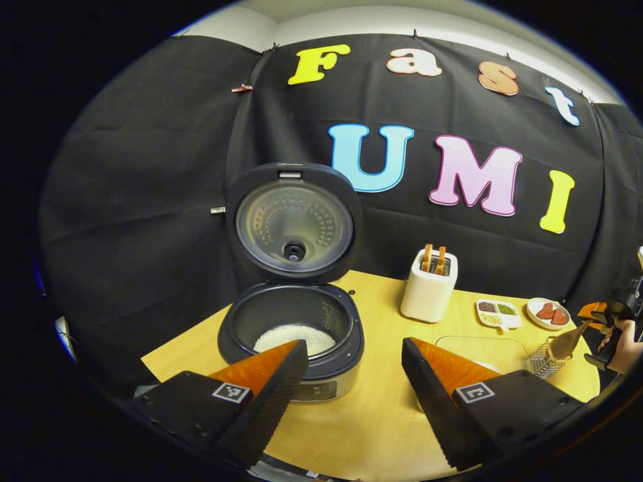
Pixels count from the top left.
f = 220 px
Operator: what is distance of the white toaster at <429, 287> to the camera
1) 1654 millimeters
2) 876 millimeters
3) 464 millimeters
4) 246 millimeters
Robot: 3
Operator: Which lies at the greater depth: the spot at pixel <395, 252> or the spot at pixel <253, 176>?
1) the spot at pixel <253, 176>
2) the spot at pixel <395, 252>
Robot: 2
Operator: Along the viewing direction, how far away is the spot at pixel <298, 145>?
1) 428 millimeters
2) 840 millimeters
Robot: 2
Operator: For the spot at pixel <181, 249> and the spot at pixel <527, 174>, which is farther from the camera?
1) the spot at pixel <181, 249>
2) the spot at pixel <527, 174>
Robot: 1
